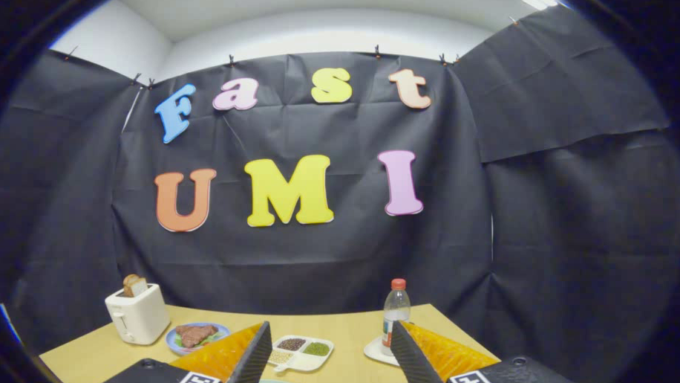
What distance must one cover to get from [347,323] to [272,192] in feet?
2.03

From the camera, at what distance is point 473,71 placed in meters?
0.94

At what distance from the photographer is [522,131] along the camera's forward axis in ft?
2.39

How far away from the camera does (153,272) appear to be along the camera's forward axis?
0.78 metres

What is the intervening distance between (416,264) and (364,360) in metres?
0.57

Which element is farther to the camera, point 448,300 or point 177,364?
point 448,300

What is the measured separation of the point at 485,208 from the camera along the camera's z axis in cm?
91.3

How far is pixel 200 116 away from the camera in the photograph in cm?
95.2

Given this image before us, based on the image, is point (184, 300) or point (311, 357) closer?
point (311, 357)

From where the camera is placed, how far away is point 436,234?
935 millimetres

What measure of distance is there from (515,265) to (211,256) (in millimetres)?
1256

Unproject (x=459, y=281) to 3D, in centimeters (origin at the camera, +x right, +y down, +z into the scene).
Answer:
(52.3, 42.6, 86.9)

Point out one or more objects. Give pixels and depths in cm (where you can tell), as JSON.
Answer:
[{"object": "toaster", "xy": [137, 312]}, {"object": "bottle", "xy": [396, 311], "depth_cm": 45.0}, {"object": "divided dish", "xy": [301, 353], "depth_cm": 44.5}]

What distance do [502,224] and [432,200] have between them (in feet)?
1.13

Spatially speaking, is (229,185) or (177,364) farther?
(229,185)

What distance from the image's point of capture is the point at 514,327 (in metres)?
0.62

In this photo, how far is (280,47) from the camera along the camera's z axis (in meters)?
1.05

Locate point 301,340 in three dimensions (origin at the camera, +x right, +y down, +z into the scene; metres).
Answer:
(-0.105, 0.450, 0.512)
